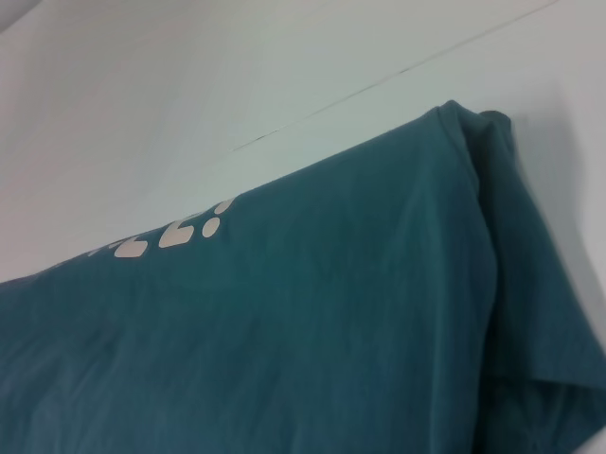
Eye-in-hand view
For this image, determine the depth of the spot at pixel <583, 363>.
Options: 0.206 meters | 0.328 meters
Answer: 0.206 meters
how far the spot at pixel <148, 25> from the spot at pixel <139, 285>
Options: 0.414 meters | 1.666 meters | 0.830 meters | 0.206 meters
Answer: 0.414 meters
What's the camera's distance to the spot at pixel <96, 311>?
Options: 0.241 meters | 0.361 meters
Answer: 0.361 meters
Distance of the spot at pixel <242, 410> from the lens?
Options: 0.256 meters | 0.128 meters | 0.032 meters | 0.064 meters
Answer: 0.256 meters
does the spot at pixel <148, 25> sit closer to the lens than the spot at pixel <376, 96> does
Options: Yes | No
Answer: No
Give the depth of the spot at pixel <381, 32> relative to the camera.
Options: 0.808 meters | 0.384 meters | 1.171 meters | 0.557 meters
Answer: 0.384 meters
